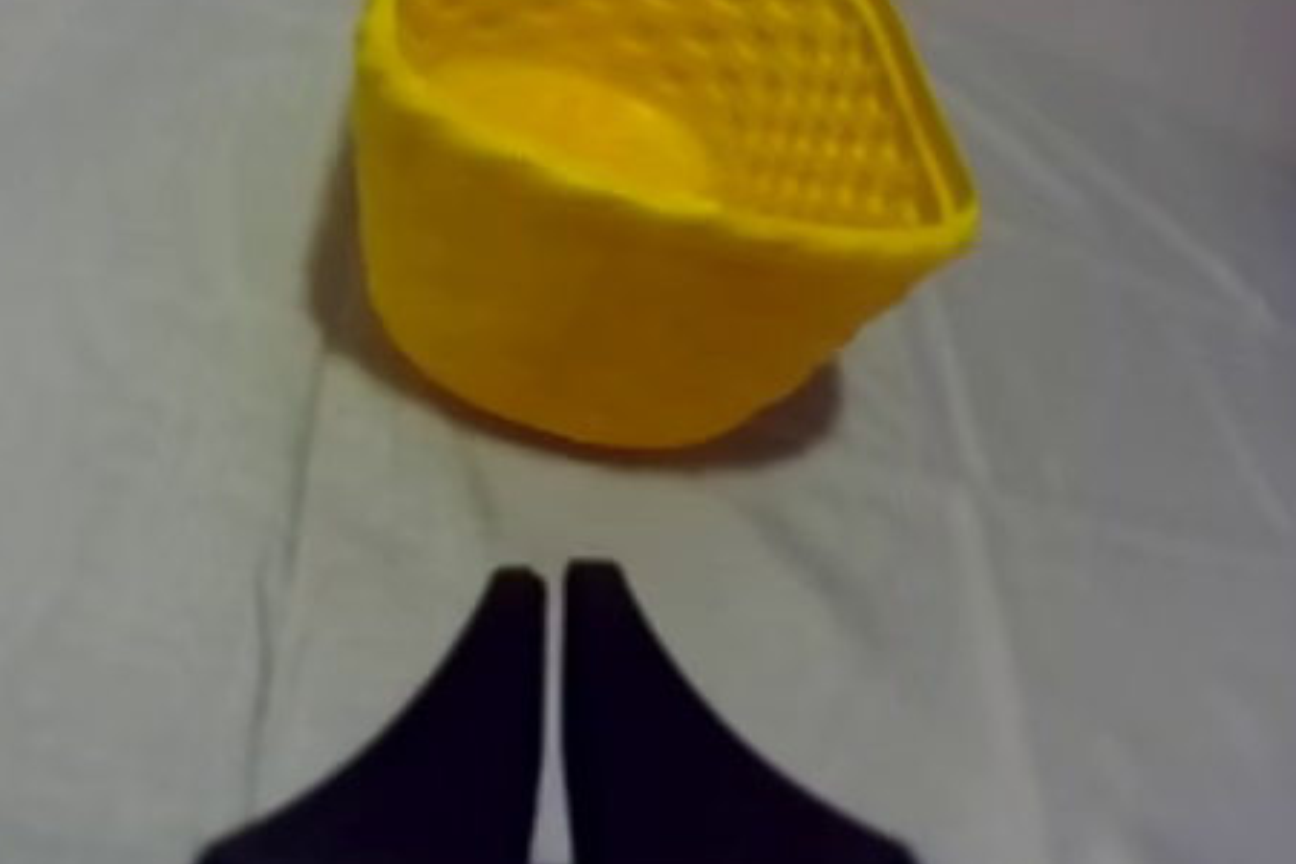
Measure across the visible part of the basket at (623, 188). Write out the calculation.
Actual size ≈ 15.4 cm
Opposite edges: (354, 63), (950, 262)
Apparent size = sqrt((950 - 354)^2 + (262 - 63)^2) = 628 px
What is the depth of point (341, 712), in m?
0.248
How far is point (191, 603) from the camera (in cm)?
25.3
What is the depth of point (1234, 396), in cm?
47.1
